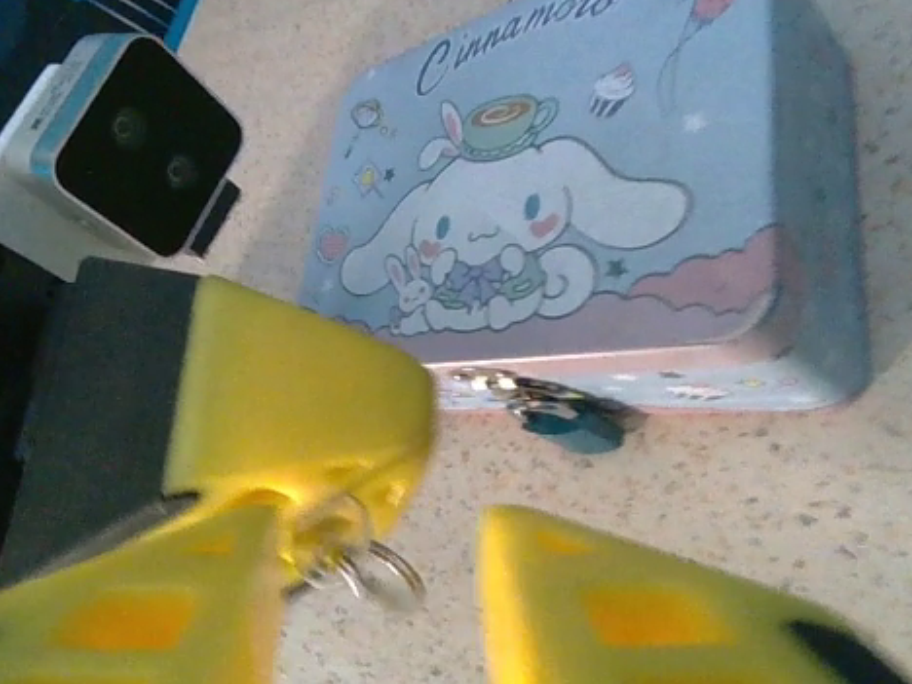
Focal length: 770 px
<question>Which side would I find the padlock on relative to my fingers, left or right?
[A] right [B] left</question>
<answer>A</answer>
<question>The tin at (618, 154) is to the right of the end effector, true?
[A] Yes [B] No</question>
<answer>A</answer>
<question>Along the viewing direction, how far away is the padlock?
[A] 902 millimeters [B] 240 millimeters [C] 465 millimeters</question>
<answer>B</answer>
